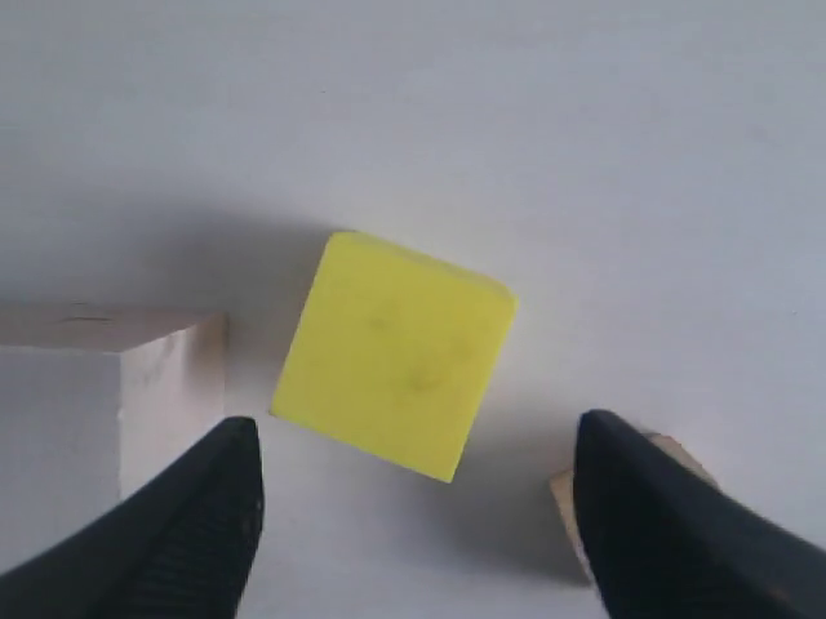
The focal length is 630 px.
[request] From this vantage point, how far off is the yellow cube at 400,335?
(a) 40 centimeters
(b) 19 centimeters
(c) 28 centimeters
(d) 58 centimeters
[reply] b
